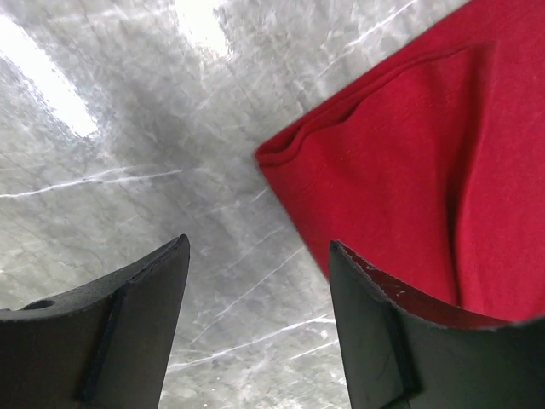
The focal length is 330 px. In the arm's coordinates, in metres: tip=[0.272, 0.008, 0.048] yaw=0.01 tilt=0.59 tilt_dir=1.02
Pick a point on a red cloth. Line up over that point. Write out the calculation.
Red cloth: pixel (417, 168)
Where the gripper would land: (237, 213)
Error right in the picture ≈ 0.112 m
Error up in the picture ≈ 0.017 m
Picture right, in the arm's axes = (cos(yaw), sin(yaw)) = (cos(0.01), sin(0.01)) = (1.000, 0.010)
Picture up, in the arm's axes = (-sin(yaw), cos(yaw)) = (-0.010, 1.000)
Move = error right * picture right + error up * picture up = 0.112 * (1.000, 0.010) + 0.017 * (-0.010, 1.000) = (0.112, 0.018) m
Goal = tip + move = (0.272, 0.008) + (0.112, 0.018) = (0.384, 0.026) m
Length of the move = sqrt(0.112^2 + 0.018^2) = 0.113 m
Lined up before the move (within 0.02 m)? 0.113 >= 0.02, so no
